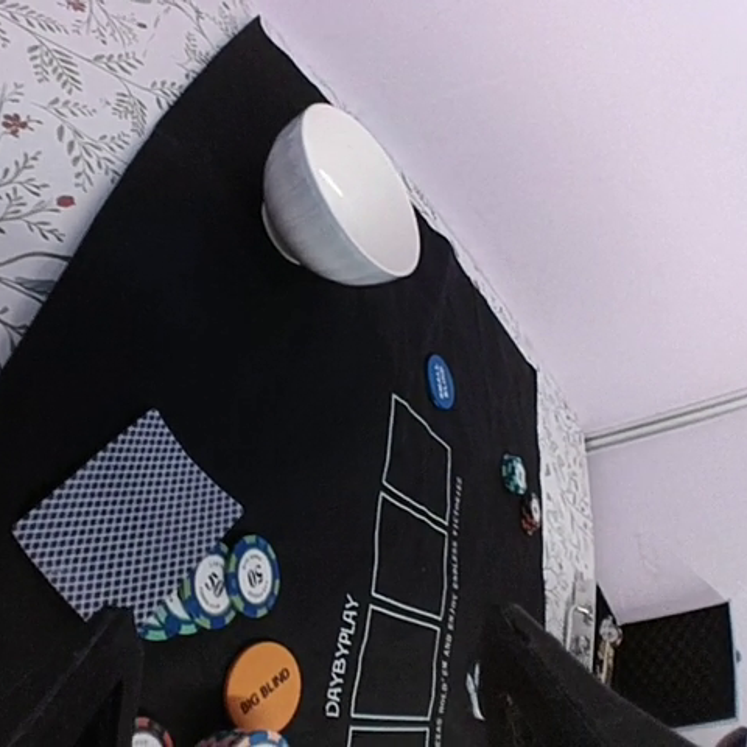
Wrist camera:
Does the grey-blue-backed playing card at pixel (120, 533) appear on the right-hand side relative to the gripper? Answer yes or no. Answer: no
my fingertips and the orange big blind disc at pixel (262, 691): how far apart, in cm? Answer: 16.3 centimetres
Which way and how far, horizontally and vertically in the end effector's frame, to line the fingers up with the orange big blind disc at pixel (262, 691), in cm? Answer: 2.2 centimetres to the left, 14.6 centimetres down
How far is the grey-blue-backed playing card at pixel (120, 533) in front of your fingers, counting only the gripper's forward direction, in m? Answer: 0.082 metres
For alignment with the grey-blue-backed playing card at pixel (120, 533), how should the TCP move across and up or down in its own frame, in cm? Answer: 7.4 centimetres to the left, 5.4 centimetres down
